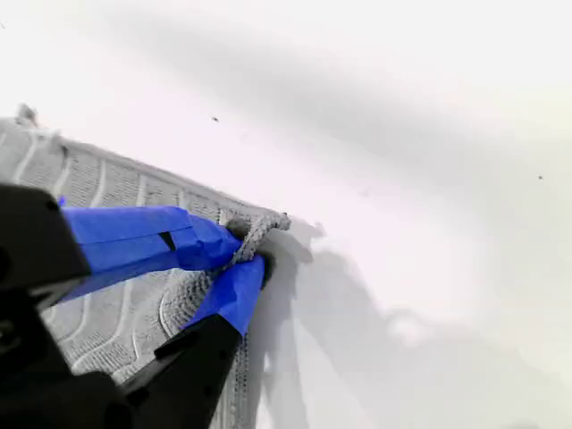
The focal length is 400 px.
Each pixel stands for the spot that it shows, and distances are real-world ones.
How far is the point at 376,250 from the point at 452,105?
0.051 metres

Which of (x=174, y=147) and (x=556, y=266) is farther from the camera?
(x=174, y=147)

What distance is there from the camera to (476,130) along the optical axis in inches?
4.85

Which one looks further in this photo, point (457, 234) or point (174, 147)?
point (174, 147)

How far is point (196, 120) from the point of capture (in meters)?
0.164

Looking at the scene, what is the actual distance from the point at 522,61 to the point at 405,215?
56 mm

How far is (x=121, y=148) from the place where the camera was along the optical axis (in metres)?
0.178

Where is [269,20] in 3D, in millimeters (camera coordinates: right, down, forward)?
(-7, -73, 153)

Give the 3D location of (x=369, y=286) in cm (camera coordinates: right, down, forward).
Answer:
(2.7, 2.4, 13.5)

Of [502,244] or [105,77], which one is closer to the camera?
[502,244]

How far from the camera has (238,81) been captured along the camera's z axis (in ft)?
0.517

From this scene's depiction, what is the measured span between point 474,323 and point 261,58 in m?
0.118

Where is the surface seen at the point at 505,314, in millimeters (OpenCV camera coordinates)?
(64, 30, 120)

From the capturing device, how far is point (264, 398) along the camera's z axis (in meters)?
0.148

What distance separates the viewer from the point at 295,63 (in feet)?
0.488

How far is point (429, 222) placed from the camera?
0.129 m

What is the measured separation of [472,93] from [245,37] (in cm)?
8.6

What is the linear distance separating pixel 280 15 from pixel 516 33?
0.080m

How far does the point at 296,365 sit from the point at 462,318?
58mm

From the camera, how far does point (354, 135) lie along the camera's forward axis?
0.139m

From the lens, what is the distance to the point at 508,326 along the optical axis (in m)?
0.120
